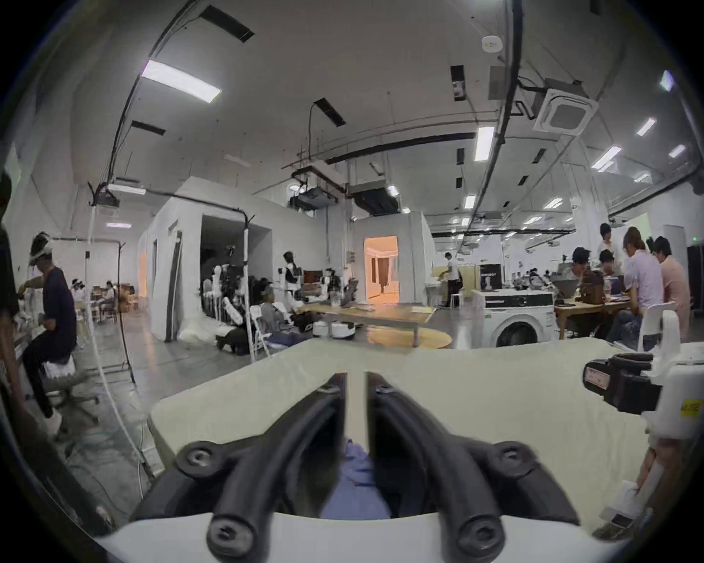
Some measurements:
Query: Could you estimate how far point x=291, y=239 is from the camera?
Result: 210.0 inches
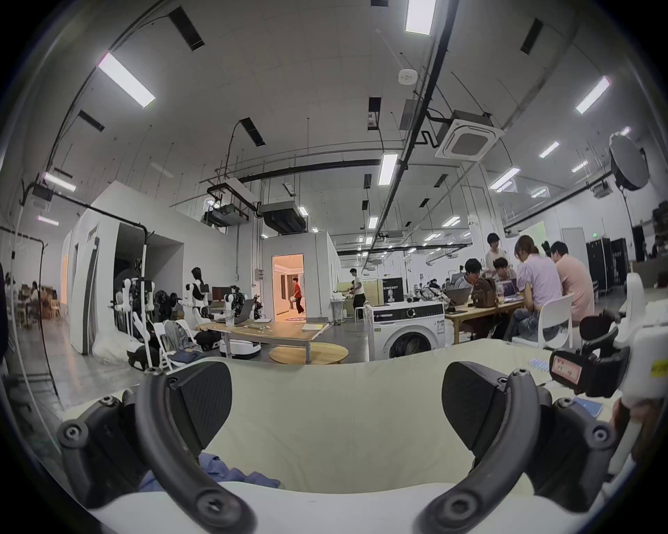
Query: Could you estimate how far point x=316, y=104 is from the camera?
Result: 141.6 inches
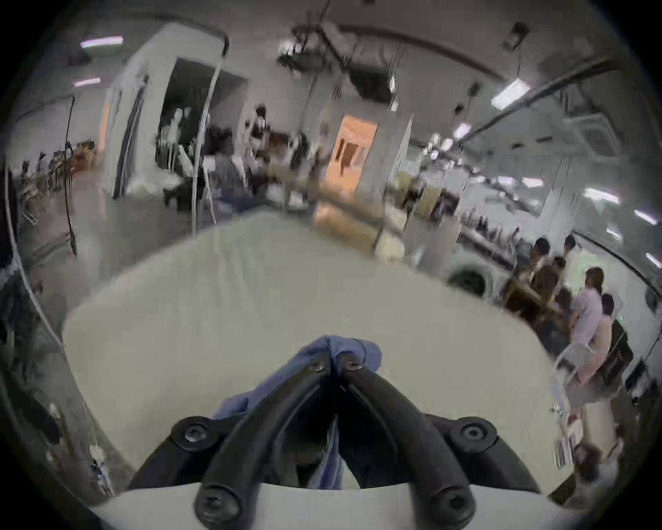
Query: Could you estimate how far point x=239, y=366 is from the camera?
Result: 12.7 inches
